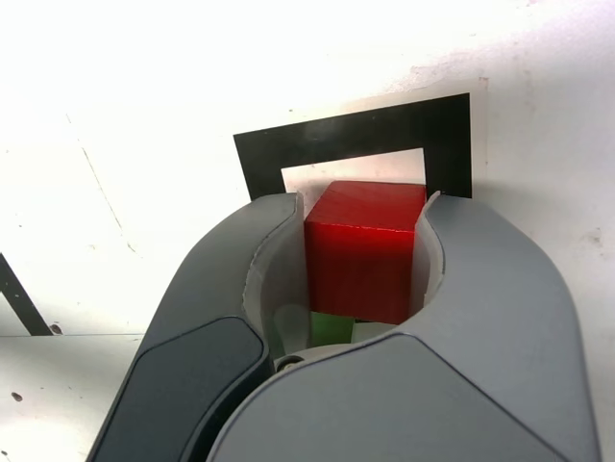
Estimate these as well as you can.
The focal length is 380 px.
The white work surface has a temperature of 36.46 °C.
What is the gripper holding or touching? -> A shiny red block
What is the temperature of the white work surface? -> The white work surface is at 36.46 °C.
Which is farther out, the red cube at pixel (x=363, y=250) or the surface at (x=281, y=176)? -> the surface at (x=281, y=176)
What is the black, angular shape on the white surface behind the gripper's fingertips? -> It is a thick black border marked on the white surface.
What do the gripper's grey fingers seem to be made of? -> Grey plastic
